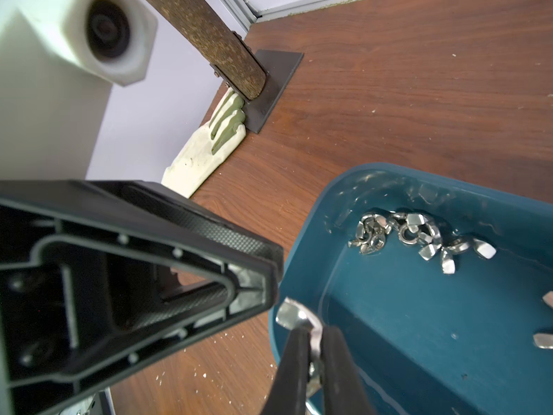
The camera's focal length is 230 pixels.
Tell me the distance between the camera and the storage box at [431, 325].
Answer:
~16.7 cm
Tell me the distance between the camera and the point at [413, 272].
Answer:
~18.6 cm
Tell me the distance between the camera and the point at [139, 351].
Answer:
~8.6 cm
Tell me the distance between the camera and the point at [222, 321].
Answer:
~8.7 cm
